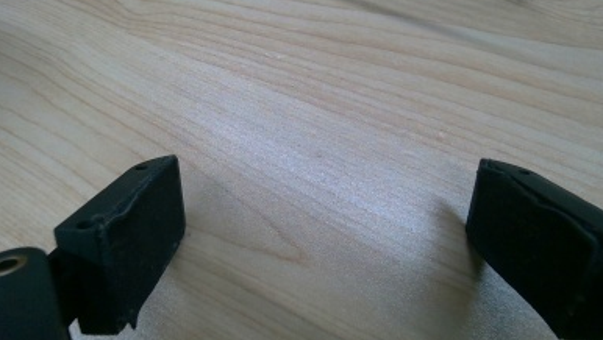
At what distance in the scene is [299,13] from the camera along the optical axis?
0.139m

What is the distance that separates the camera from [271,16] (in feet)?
0.454

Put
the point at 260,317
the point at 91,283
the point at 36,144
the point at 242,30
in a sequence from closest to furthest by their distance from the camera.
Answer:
the point at 91,283
the point at 260,317
the point at 36,144
the point at 242,30

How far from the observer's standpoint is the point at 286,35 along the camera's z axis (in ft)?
0.440

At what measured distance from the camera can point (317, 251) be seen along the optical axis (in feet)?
0.321

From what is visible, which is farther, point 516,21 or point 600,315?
point 516,21

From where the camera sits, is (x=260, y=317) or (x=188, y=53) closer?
(x=260, y=317)

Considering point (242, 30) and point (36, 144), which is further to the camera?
point (242, 30)

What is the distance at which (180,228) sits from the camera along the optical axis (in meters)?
0.097

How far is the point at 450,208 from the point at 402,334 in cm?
4.0

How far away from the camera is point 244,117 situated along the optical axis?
0.384 ft

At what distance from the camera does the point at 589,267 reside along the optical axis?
0.195ft

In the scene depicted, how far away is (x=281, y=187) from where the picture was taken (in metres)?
0.106

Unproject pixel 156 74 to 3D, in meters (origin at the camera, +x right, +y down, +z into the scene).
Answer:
(-0.054, -0.036, 0.125)

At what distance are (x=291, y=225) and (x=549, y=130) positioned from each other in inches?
3.71

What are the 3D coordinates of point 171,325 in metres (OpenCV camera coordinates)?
(-0.034, 0.041, 0.089)

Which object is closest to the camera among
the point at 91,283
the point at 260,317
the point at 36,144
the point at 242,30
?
the point at 91,283

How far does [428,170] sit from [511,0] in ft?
0.311

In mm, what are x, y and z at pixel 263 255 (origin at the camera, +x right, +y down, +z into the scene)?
(-11, 24, 97)

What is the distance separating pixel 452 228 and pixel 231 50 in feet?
0.328

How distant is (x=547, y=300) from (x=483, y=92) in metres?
0.079

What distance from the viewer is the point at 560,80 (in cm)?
12.6

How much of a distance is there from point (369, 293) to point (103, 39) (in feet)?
0.444
